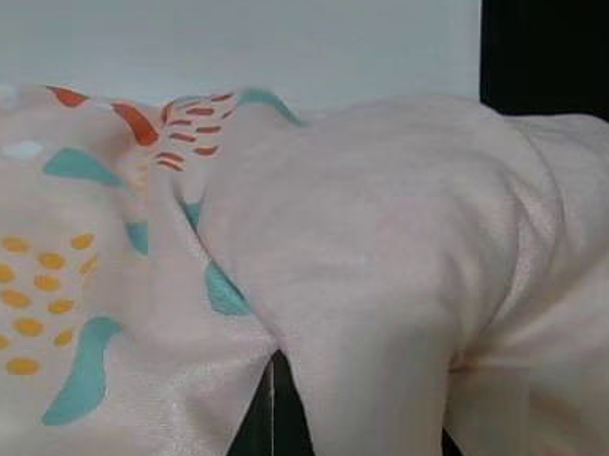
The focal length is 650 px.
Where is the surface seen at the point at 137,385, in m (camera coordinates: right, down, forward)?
(-0.031, 0.029, 0.117)

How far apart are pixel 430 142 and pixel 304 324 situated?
6.0cm

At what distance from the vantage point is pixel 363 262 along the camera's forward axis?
9.8 centimetres

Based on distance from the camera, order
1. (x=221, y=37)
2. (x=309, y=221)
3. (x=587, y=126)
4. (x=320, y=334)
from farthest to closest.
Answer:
(x=221, y=37), (x=587, y=126), (x=309, y=221), (x=320, y=334)

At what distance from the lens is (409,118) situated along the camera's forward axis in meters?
0.15

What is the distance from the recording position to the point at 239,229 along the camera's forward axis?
13.0 cm

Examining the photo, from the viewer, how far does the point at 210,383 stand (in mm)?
111

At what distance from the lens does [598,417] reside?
14.0 cm

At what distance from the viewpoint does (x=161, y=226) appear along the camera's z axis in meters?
0.15

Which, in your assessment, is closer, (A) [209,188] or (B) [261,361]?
(B) [261,361]

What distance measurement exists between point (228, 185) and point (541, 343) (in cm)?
7.6

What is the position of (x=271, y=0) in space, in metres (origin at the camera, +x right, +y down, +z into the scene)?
(-0.021, -0.142, 0.410)

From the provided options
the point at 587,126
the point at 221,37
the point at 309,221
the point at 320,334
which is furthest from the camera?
the point at 221,37

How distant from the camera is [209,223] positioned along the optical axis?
0.473 ft

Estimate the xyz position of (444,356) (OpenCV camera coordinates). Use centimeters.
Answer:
(1.9, 1.8, 8.8)

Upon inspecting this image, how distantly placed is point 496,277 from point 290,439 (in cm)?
4.7

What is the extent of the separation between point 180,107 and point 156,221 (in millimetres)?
63

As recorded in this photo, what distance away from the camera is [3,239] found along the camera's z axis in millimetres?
156

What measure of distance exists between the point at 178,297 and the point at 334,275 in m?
0.05

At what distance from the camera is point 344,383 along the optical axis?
79mm

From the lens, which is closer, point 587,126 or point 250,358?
point 250,358

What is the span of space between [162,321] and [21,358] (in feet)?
0.10

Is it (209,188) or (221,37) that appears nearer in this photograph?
(209,188)
